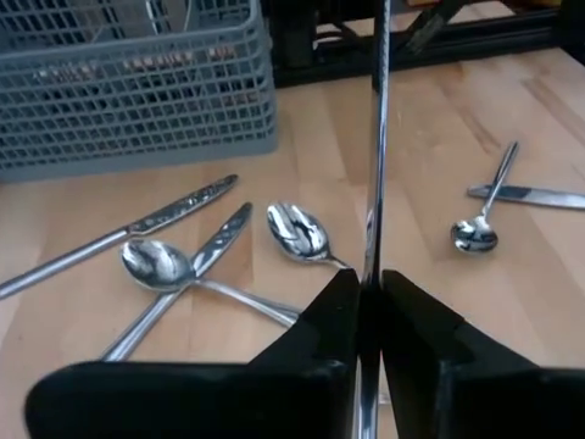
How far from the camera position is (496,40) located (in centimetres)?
49.5

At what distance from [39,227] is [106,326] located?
15.1cm

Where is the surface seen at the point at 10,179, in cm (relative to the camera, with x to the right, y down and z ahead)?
(-29.9, -4.2, 43.9)

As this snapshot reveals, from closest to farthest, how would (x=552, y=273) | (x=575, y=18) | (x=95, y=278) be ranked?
(x=552, y=273)
(x=95, y=278)
(x=575, y=18)

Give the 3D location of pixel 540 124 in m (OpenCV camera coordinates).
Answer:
(0.261, -0.099, 0.395)

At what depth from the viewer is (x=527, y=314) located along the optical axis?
0.258 m

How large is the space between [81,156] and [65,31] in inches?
4.91

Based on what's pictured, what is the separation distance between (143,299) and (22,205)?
199 mm

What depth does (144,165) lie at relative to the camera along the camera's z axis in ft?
1.403

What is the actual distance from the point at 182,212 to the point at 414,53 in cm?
34.8

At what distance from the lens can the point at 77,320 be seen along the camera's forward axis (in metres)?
0.309

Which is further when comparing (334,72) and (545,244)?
(334,72)

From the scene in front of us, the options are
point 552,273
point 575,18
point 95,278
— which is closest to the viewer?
point 552,273

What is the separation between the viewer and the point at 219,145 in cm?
41.3

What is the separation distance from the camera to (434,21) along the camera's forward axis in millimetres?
463

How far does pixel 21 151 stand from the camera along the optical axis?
413mm

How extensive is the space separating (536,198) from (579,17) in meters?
0.319

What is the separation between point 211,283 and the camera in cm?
30.4

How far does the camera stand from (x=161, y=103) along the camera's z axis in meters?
0.377

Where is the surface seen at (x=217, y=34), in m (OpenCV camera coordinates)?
(-0.062, -0.154, 0.336)

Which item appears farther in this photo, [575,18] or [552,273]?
[575,18]

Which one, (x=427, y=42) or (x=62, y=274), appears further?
(x=427, y=42)

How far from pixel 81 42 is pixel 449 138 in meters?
0.399
